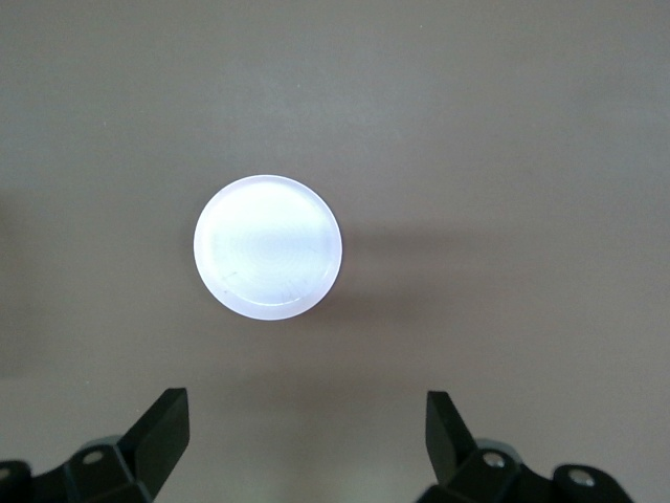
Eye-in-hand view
depth from camera for the point at [430, 282]
(in metres) Leave out the unit.
0.534
Give the depth of the point at [133, 402] relative to the camera. (in metres) Leave out the unit.
0.560
Measure how far the point at [133, 402] and the point at [562, 152] are from each other. (in metres) Leave out the unit.
0.661
The point at [562, 152] — depth? (in metres) Leave out the unit.
0.505
